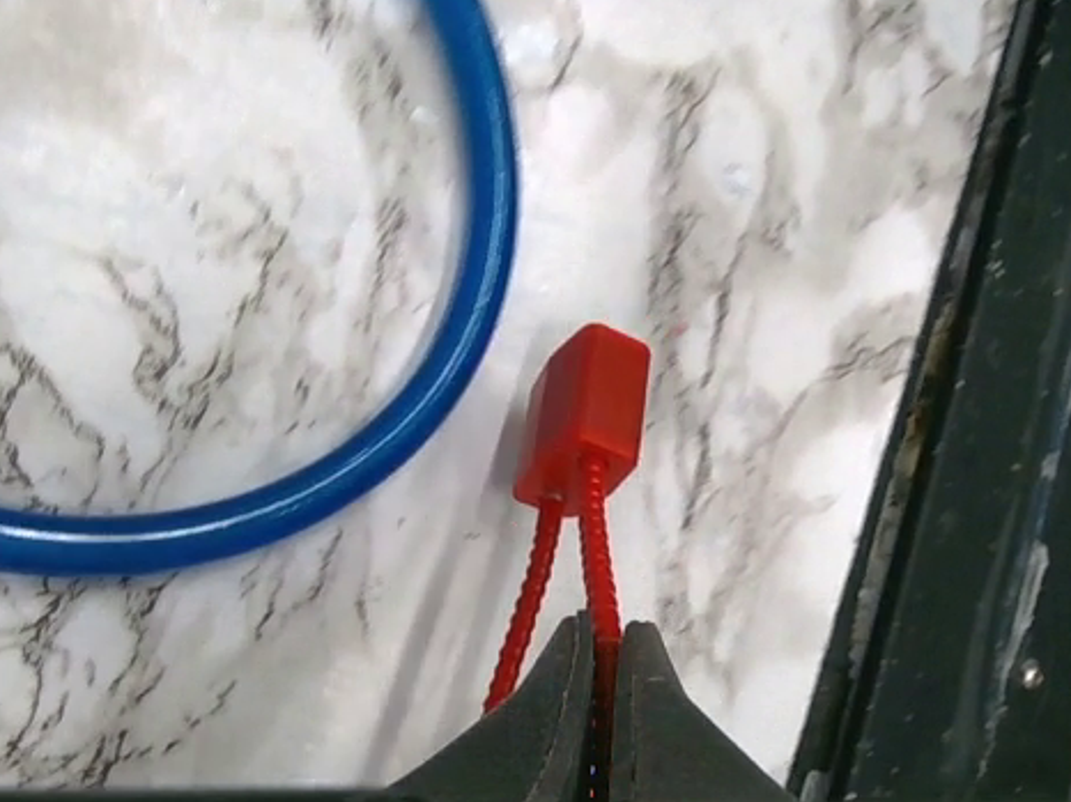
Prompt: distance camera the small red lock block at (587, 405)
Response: 18.3 cm

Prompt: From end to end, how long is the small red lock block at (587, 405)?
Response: 4.2 cm

